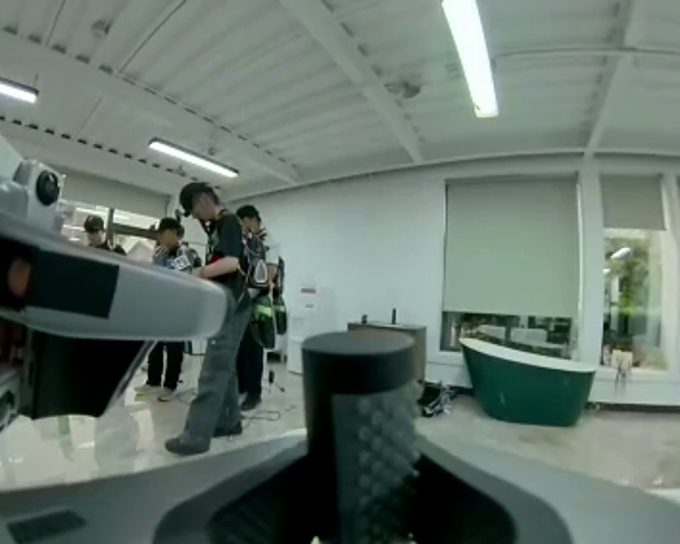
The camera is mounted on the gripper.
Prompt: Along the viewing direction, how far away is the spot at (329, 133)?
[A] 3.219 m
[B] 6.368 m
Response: [A] 3.219 m

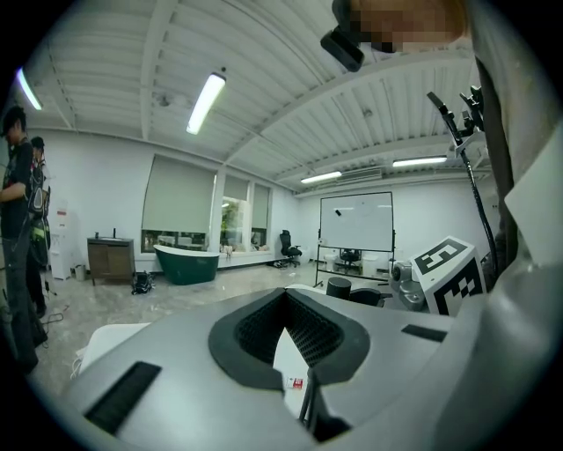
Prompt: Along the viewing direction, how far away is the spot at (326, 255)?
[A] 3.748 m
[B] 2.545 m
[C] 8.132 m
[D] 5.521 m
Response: [A] 3.748 m

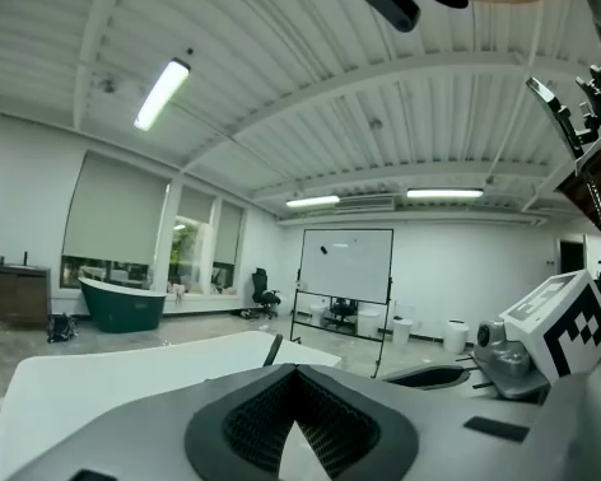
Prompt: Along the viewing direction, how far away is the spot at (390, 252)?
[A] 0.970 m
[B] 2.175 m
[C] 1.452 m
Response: [B] 2.175 m

